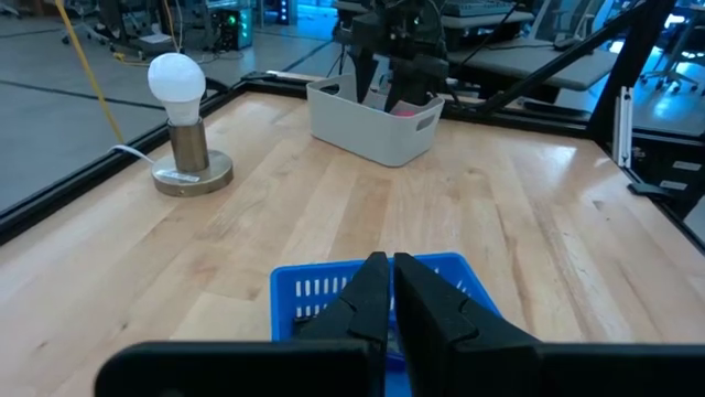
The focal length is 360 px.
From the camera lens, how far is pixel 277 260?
0.352m

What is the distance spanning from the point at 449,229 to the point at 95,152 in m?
2.580

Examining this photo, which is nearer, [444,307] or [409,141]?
[444,307]

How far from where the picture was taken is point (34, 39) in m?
4.359

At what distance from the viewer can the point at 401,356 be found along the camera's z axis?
0.266 meters

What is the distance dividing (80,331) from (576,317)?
41.6cm

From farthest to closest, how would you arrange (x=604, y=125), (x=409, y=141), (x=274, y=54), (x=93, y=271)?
(x=274, y=54) > (x=604, y=125) > (x=409, y=141) > (x=93, y=271)

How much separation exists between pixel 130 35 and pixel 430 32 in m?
4.912

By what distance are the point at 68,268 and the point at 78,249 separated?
0.025 metres

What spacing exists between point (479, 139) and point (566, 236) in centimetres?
28.8

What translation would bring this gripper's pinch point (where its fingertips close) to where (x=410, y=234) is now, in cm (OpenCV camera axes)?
(5.3, 1.7, 29.7)

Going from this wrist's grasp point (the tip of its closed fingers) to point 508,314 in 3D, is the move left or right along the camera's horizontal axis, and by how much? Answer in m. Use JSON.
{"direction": "right", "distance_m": 0.128}

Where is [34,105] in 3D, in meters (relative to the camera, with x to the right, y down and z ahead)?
(-2.539, -0.772, 2.799)

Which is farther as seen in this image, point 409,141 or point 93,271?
point 409,141

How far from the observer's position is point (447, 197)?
1.575ft

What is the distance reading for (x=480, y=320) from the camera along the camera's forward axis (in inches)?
2.55

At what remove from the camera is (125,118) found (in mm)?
2763

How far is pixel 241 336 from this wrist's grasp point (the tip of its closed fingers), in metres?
0.214

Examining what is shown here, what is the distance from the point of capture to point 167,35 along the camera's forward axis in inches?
171.25

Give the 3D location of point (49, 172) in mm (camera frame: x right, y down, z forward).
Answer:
(-1753, -173, 2022)

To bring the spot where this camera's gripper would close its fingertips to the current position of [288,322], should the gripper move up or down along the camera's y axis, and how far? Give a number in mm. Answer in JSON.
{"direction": "down", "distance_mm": 67}

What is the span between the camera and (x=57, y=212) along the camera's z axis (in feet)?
1.264

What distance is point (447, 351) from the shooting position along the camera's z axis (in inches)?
2.40

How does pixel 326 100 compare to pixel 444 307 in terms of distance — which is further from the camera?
pixel 326 100

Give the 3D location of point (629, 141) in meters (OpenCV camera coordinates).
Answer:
(0.487, -0.108, 0.627)

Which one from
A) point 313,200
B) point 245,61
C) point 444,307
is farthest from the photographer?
point 245,61
